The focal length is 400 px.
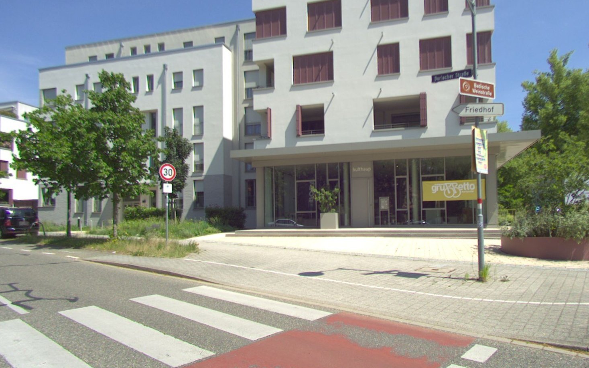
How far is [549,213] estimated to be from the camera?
430 inches

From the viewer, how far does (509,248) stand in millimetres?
11519

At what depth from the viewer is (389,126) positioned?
23983 millimetres

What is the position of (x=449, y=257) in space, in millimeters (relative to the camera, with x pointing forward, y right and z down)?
(11244, 4488, 2044)

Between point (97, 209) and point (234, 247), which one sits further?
point (97, 209)

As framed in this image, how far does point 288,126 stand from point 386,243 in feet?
32.7

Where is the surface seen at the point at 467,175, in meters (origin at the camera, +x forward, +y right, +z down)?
(19.56, 8.61, -0.42)

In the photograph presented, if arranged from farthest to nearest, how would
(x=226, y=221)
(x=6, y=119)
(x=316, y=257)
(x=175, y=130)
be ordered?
1. (x=6, y=119)
2. (x=175, y=130)
3. (x=226, y=221)
4. (x=316, y=257)

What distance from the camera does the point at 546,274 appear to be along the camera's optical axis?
8.16 m

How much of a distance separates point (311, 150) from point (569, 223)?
1257 centimetres

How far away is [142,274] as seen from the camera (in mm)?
9391

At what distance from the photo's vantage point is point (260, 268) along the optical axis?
9.77m

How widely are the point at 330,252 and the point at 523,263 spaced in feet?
19.2

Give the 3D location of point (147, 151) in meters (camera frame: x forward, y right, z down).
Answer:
(16.47, -5.88, -1.24)

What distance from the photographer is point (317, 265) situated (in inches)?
406

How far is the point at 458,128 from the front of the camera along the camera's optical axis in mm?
19946

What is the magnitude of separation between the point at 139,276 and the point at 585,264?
1057 centimetres

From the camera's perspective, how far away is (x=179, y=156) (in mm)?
26129

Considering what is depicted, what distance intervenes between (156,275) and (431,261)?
6.99m

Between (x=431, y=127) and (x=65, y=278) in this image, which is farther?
(x=431, y=127)

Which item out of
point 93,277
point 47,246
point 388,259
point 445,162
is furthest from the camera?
point 445,162

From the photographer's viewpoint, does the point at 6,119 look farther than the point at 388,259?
Yes

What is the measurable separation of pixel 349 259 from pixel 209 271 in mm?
4116
